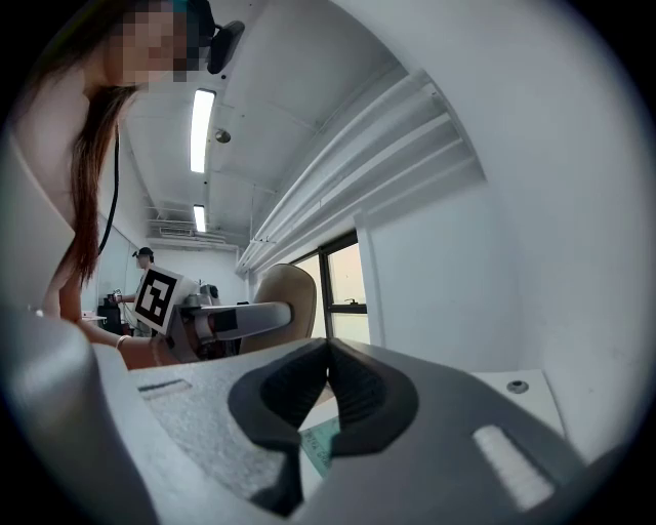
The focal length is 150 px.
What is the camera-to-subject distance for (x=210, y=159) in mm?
2031

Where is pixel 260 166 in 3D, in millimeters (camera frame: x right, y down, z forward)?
(-1267, -1772, 2468)

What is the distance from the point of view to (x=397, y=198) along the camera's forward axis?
1.141 metres

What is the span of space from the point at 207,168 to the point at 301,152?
1.819 m

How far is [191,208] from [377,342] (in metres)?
4.984

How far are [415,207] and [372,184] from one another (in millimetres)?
499

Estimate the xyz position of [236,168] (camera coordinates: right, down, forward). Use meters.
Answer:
(-1.744, -1.754, 2.388)

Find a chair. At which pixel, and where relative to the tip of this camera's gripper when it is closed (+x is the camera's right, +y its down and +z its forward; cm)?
[288, 295], offset (-4.1, -1.3, 7.2)

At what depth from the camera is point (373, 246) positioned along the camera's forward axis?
131.0 cm

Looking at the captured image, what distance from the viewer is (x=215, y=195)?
2.940 m

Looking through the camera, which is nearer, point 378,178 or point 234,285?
point 378,178

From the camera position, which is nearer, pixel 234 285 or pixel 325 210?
pixel 325 210

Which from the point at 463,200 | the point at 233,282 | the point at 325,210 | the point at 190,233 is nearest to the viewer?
the point at 463,200

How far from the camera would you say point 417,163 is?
991 mm

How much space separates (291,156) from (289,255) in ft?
5.822

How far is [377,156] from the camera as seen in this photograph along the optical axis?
105.2 centimetres

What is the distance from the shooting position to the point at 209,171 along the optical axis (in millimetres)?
2269

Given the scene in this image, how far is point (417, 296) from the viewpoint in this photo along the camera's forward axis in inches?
38.76
